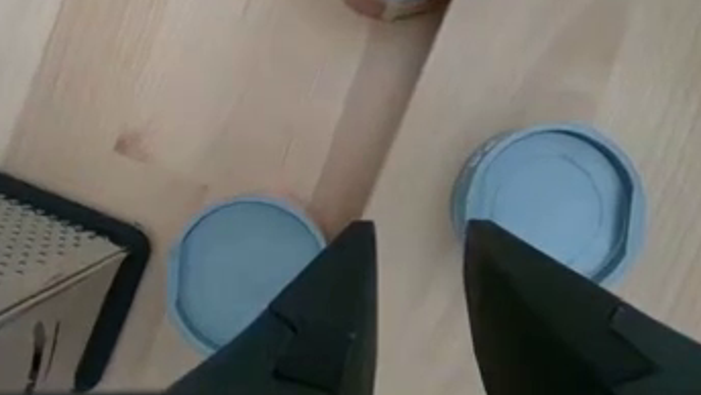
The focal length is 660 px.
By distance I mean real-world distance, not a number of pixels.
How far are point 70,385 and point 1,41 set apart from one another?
0.160 metres

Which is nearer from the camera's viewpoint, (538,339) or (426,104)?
(538,339)

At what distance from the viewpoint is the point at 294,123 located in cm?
31.0

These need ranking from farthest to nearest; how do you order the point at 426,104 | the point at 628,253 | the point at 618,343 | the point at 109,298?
the point at 109,298 → the point at 426,104 → the point at 628,253 → the point at 618,343

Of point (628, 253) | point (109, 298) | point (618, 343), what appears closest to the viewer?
point (618, 343)

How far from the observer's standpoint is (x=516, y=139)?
0.237 meters

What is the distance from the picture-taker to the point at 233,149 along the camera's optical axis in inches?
12.18

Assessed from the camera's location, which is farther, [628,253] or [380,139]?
[380,139]

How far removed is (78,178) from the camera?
0.308 metres

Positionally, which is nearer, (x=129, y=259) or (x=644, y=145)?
(x=644, y=145)

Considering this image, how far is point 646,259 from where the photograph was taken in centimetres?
27.0

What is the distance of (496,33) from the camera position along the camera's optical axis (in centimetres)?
26.5

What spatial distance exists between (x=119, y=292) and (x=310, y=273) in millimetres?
240

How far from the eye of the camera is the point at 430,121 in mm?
265

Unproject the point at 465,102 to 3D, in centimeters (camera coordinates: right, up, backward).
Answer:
(4.7, 3.9, -26.5)

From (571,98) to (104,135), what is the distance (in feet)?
0.685

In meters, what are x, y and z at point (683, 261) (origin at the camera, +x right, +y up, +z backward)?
(0.136, -0.026, -0.271)

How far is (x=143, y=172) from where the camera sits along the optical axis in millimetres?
309

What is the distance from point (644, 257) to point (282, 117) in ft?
0.554

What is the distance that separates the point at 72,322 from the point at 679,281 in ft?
0.795

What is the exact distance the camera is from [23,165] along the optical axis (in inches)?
12.11

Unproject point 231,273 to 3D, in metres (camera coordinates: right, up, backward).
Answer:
(-0.046, -0.029, -0.262)

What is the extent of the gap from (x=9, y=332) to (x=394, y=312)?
0.136 m
